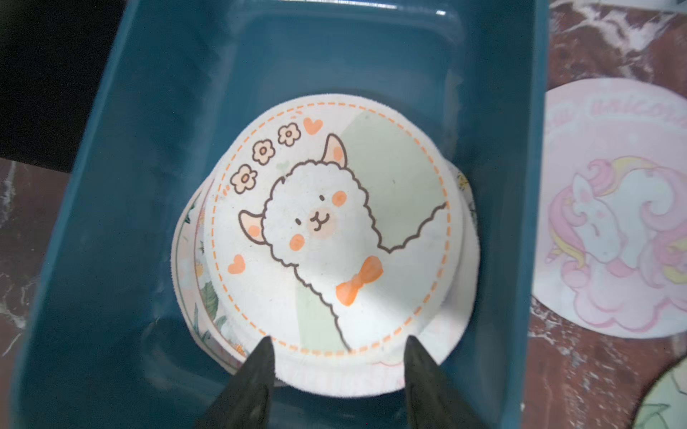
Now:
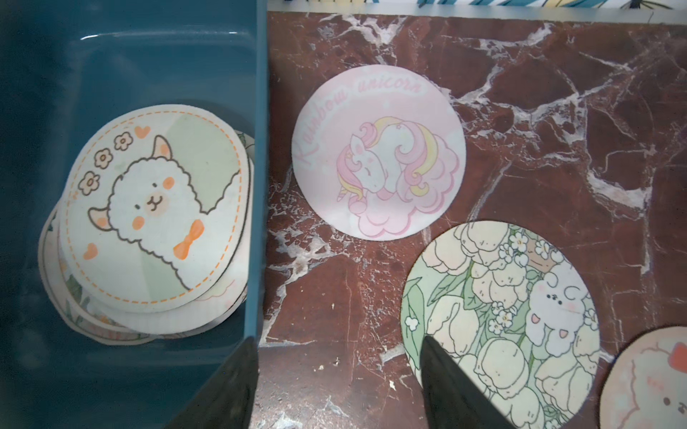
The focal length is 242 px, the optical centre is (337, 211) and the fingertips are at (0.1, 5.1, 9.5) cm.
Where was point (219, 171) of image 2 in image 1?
[412, 197]
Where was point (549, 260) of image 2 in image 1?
out of view
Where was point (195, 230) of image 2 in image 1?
[368, 270]
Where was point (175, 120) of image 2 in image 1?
[354, 117]
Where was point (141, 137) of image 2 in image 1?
[310, 133]
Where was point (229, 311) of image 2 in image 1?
[398, 388]
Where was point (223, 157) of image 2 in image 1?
[418, 178]
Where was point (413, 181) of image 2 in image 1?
[668, 258]
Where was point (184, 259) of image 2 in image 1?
[348, 305]
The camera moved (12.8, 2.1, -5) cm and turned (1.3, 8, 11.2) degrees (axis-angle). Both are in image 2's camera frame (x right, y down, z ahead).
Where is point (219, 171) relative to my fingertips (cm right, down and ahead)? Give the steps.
Match in image 1: (412, 197)
Lens distortion: small
Without the rotation = (412, 197) rotated by (-1.3, -8, -11.2) degrees = (373, 192)
Parallax in x = 373 - 219 = 154 px
Pixels from centre = 373 - 337 = 36 px
Depth = (focal length * move right - pixels from centre * move ahead) / parallax = (242 * 12.8 - 36 * (-5)) / 154 = (3097.6 - (-180)) / 154 = 3277.6 / 154 = 21.3 cm
Right of the camera: about -10.3 cm
Down from the camera: about -3.2 cm
Offset = (right, down, depth) - fingertips = (-10.3, -3.2, 21.3) - (0.1, 5.1, 9.5) = (-10.4, -8.3, 11.8) cm
Between the fingers? no
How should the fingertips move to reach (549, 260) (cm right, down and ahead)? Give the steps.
Match in image 1: out of view, so can't triangulate
Depth: about 23.5 cm
Right of the camera: about 20.7 cm
Down from the camera: about 4.5 cm
Offset = (right, down, depth) - fingertips = (20.7, 4.5, 23.5) - (0.1, 5.1, 9.5) = (20.6, -0.6, 14.0) cm
Between the fingers? no
